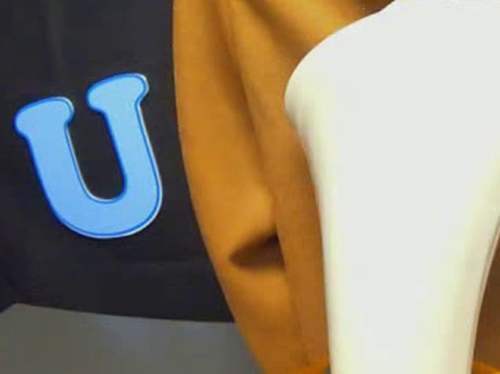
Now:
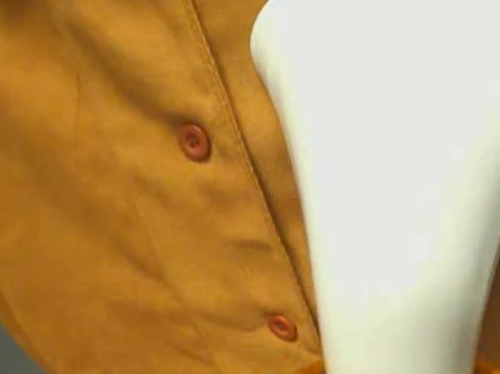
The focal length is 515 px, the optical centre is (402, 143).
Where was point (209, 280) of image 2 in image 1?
out of view
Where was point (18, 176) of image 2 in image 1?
hidden
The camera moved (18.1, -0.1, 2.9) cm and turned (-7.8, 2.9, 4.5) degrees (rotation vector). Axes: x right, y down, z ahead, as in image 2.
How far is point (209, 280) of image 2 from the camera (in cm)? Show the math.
Same point in image 1: out of view, so can't triangulate
Estimated depth ≈ 20.4 cm
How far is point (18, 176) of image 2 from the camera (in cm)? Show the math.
Same point in image 1: hidden, so can't triangulate
Estimated depth ≈ 19.9 cm
